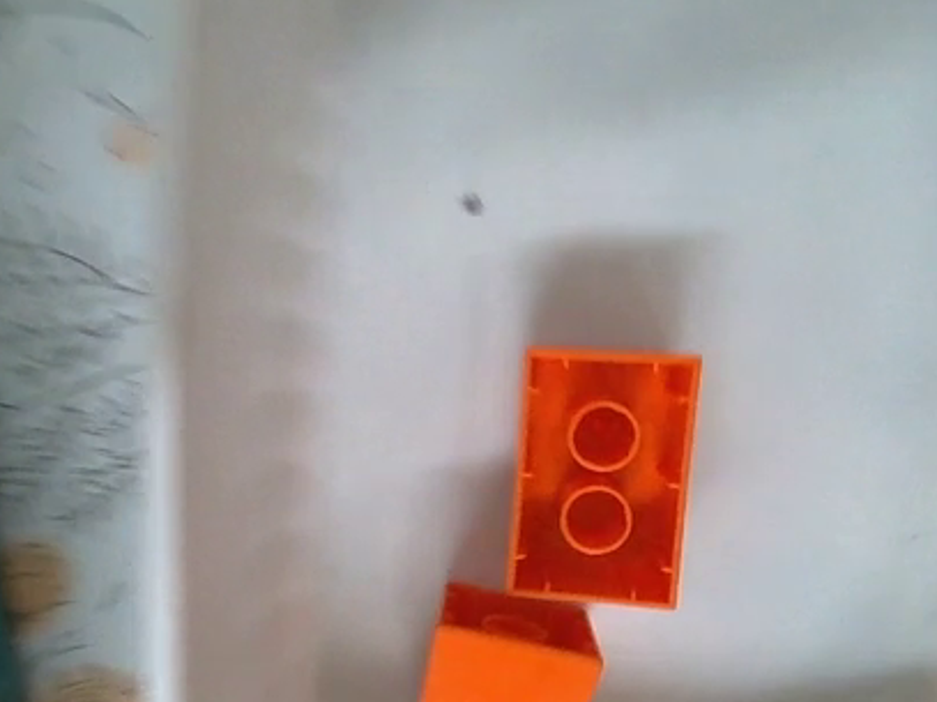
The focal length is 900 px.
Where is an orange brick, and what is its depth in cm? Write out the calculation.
Pixel: (606, 415)
Edge pixels: (591, 600), (615, 352)
Apparent span = √((615 - 591)² + (600 - 352)²) = 249 px
Real span ≈ 4.7 cm
Distance = focal length × real span / apparent span = 900 × 4.7 / 249 = 17.0 cm
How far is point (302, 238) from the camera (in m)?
0.19
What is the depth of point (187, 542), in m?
0.14
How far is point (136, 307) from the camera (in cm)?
20.5
